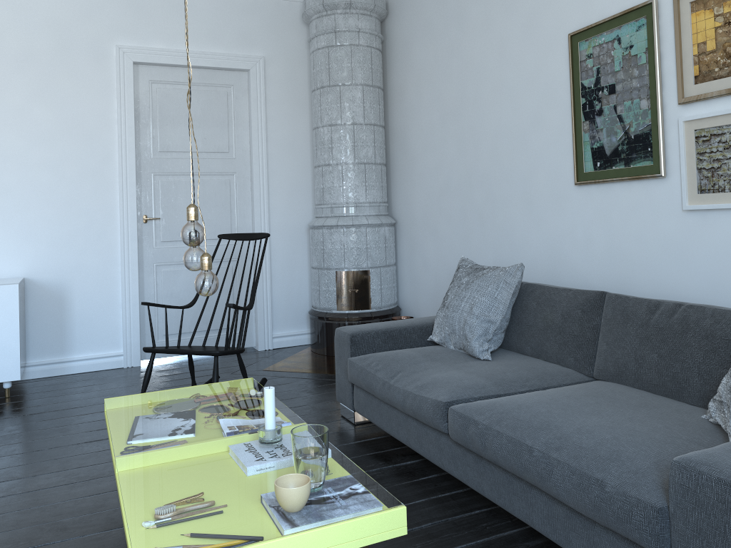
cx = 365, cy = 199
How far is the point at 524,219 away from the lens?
376 centimetres

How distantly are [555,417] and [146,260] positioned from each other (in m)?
3.70

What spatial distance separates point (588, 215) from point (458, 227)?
1.23 meters

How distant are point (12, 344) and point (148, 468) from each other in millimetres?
5013

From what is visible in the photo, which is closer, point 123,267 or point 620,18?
point 620,18

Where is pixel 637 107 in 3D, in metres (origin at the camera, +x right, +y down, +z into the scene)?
(1.29, -0.44, 3.00)

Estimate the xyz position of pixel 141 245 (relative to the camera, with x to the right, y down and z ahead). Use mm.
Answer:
(-1755, 361, 4930)

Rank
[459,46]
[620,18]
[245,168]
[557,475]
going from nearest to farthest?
1. [557,475]
2. [620,18]
3. [459,46]
4. [245,168]

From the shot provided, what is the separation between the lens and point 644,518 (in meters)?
1.55

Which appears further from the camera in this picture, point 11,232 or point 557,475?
point 11,232

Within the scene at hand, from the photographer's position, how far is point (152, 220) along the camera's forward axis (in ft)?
16.3

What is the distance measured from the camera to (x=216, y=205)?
5188 millimetres

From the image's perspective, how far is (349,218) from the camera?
4.94 m

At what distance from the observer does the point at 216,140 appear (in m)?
5.21

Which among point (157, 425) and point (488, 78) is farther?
point (157, 425)

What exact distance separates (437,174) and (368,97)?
2.97 feet

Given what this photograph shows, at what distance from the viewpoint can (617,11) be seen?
3091mm

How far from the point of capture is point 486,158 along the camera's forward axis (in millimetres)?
4092

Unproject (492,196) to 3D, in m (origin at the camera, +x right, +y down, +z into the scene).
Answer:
(0.82, -0.02, 4.04)

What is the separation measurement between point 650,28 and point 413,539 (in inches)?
94.1

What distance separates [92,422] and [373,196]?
8.35ft

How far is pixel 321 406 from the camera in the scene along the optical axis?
363cm

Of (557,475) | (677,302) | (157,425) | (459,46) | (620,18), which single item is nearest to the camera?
(557,475)
